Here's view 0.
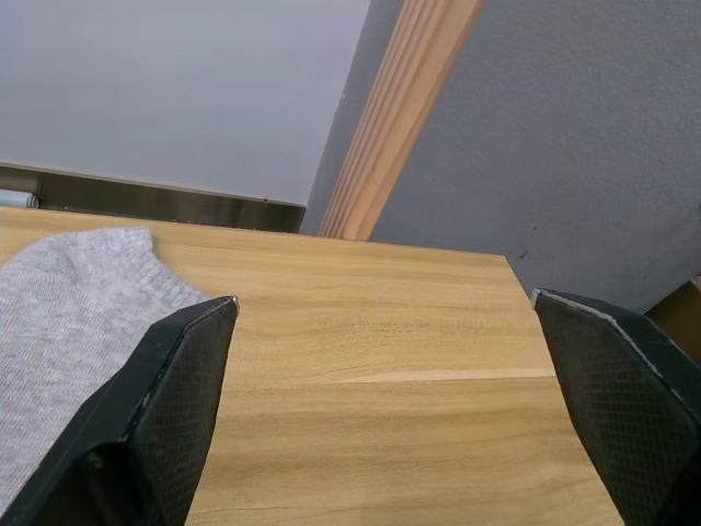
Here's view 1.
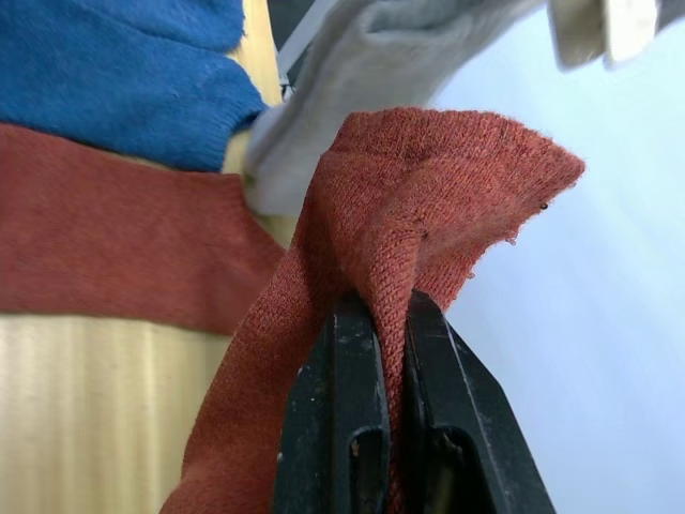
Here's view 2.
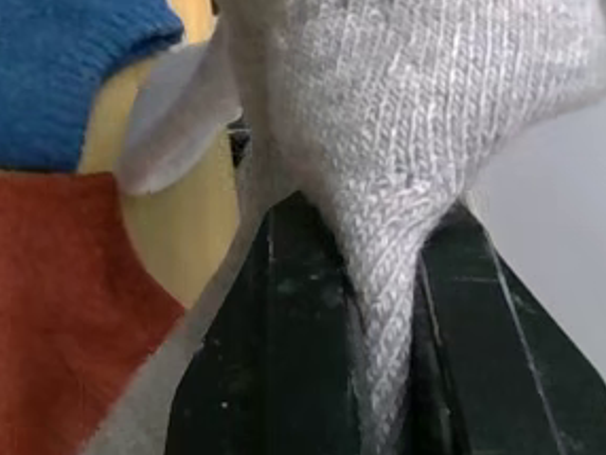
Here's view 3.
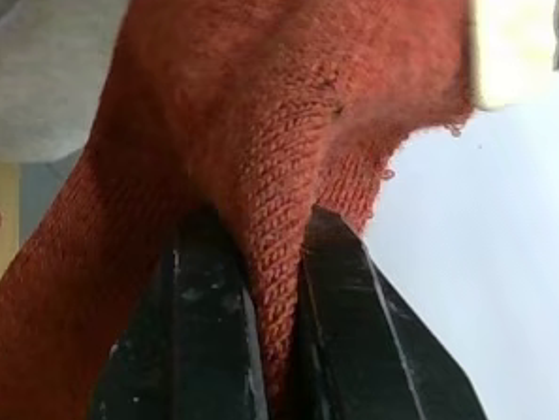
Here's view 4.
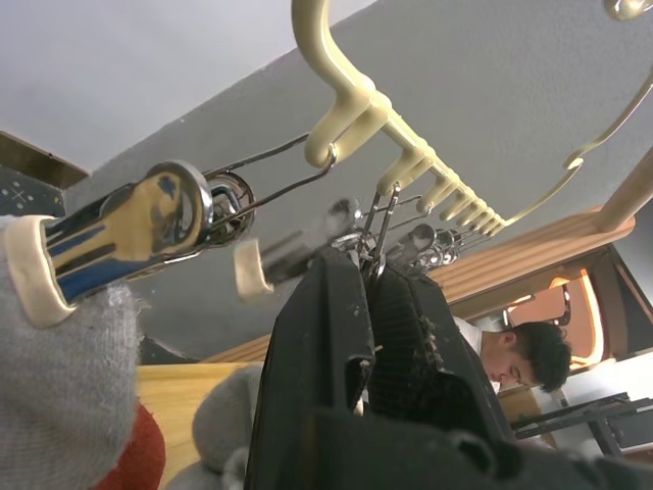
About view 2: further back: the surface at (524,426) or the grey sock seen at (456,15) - The grey sock seen at (456,15).
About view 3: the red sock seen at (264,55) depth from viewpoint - 8 cm.
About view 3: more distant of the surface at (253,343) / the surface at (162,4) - The surface at (162,4).
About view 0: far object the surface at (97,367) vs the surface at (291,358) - The surface at (291,358).
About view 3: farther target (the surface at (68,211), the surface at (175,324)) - The surface at (68,211).
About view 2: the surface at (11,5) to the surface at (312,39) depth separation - 18 cm.
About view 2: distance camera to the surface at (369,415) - 7 cm.
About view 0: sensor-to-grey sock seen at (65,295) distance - 19 cm.
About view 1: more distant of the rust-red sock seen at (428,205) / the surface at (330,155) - The surface at (330,155).
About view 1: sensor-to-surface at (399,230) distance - 8 cm.
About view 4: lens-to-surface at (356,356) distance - 6 cm.
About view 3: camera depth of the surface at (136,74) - 10 cm.
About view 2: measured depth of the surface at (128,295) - 25 cm.
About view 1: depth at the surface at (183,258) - 24 cm.
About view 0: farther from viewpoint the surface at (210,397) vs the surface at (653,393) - The surface at (210,397).
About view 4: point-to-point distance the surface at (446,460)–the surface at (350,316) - 3 cm.
